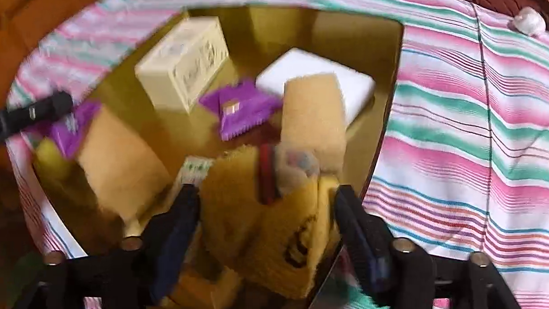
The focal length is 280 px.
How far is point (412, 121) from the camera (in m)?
0.21
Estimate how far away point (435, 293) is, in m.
0.06
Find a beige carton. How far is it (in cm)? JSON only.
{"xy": [178, 70], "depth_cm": 24.7}
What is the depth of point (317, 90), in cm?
15.8
